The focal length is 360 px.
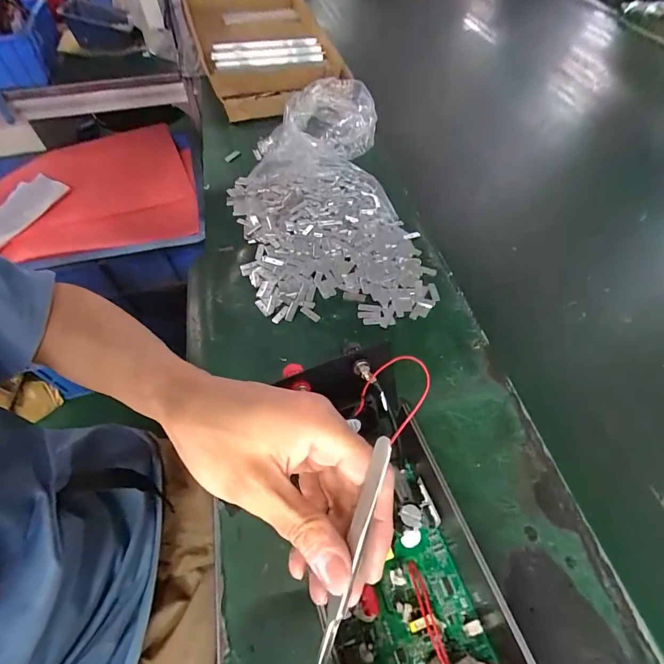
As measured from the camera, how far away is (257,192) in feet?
1.67

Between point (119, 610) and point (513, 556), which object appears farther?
point (119, 610)

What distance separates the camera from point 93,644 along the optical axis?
311 millimetres

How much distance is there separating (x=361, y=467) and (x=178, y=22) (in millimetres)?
791

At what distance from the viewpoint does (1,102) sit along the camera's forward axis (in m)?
0.66

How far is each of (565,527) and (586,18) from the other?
72.87 inches

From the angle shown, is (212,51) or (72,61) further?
(72,61)

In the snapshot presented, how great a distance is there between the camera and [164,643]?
35.0 cm

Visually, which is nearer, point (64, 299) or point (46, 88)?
point (64, 299)

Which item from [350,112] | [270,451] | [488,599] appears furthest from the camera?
[350,112]

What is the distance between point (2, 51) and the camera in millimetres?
623

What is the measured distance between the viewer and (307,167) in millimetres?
503

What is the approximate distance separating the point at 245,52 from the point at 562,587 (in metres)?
0.78

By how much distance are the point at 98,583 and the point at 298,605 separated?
0.20 meters

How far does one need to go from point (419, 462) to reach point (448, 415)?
5.7 cm

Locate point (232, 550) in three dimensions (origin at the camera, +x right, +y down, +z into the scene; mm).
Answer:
(-76, 167, 278)

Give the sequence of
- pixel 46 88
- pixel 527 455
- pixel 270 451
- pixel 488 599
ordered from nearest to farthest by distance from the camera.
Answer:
1. pixel 270 451
2. pixel 488 599
3. pixel 527 455
4. pixel 46 88

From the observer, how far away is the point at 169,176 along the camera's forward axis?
0.83 m

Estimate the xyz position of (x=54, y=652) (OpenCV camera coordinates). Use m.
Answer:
(-0.218, 0.251, 0.285)

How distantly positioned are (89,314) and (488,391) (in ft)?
1.17

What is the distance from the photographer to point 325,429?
0.584 feet

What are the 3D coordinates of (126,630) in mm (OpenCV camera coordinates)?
(-187, 270, 330)

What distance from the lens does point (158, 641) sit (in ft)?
1.15
